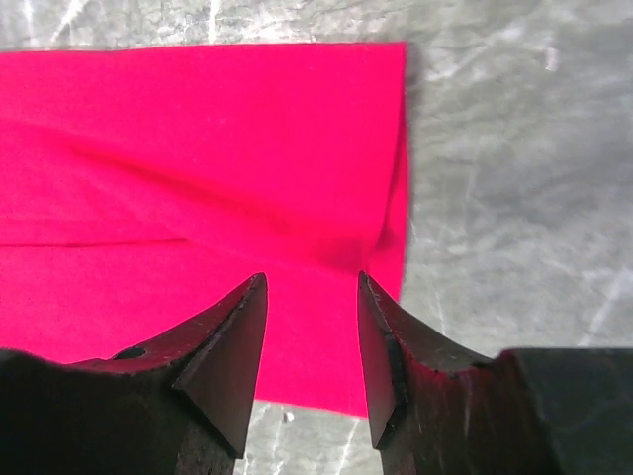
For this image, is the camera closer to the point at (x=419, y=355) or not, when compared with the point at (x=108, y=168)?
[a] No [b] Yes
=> b
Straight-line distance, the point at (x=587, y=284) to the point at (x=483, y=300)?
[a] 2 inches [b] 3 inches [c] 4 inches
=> a
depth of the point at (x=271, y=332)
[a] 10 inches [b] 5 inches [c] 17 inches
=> a
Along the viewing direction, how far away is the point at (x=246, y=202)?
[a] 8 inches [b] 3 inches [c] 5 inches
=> a
